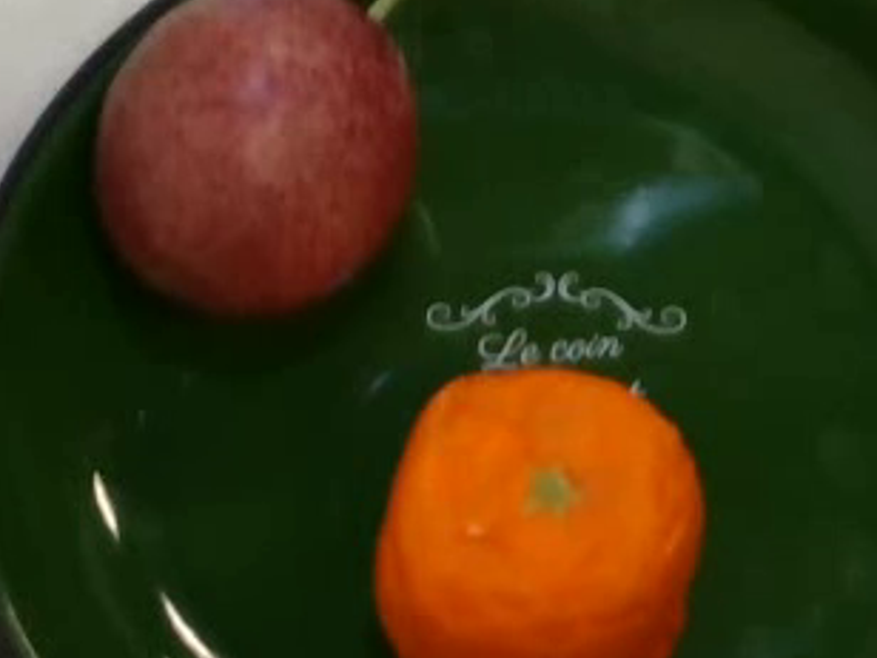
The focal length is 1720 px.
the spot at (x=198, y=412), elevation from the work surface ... 0 centimetres
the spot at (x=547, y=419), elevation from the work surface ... 5 centimetres
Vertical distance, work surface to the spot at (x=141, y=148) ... 5 centimetres
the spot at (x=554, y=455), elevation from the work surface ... 5 centimetres
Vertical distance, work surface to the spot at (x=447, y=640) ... 4 centimetres
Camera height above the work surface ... 33 centimetres
